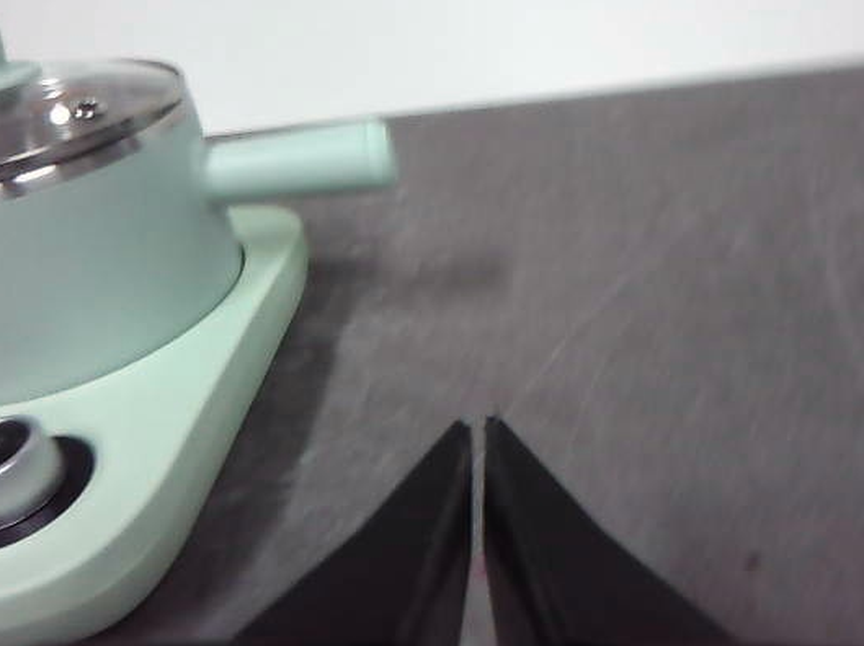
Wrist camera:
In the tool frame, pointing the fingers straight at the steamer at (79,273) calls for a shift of 5.8 in left and 1.1 in down.
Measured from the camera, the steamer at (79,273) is 10.8 in away.
